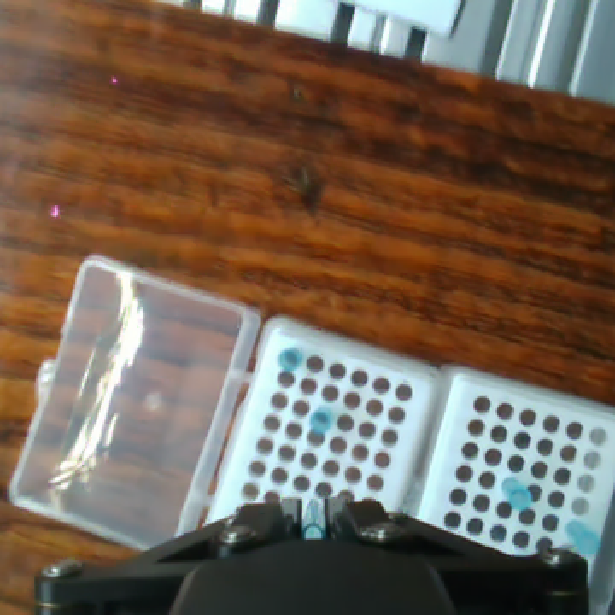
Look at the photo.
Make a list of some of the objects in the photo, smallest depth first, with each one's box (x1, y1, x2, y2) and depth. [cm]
grey corrugated metal panel: [497, 0, 591, 92]; 40.6 cm
grey corrugated metal panel: [422, 0, 511, 75]; 40.6 cm
grey corrugated metal panel: [379, 19, 412, 58]; 40.7 cm

